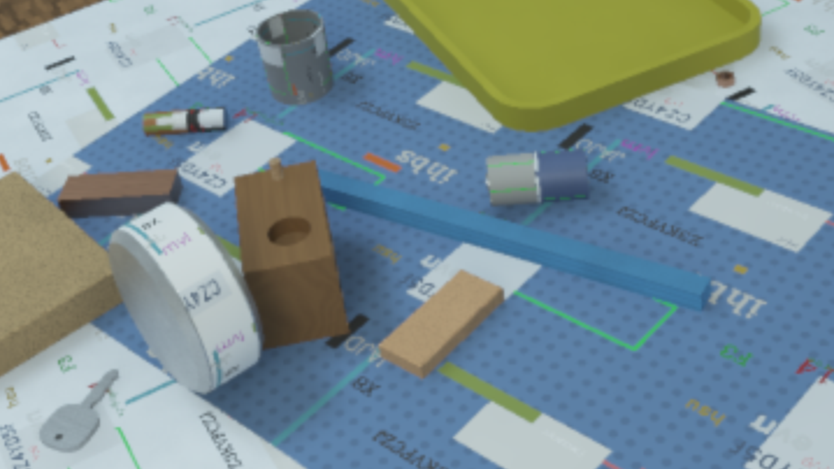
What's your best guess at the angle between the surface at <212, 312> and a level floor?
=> Roughly 64 deg.
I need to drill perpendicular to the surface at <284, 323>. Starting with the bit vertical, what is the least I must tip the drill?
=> Roughly 90 deg.
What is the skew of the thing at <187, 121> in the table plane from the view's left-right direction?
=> Roughly 4 deg.
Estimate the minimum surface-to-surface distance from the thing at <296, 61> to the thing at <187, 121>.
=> Roughly 3 centimeters.
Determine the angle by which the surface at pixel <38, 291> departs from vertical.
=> Roughly 90 deg.
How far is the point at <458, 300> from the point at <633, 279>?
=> Roughly 8 centimeters.
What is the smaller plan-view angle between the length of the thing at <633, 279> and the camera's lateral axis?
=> Roughly 31 deg.
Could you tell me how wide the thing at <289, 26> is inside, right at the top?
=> Roughly 4 centimeters.
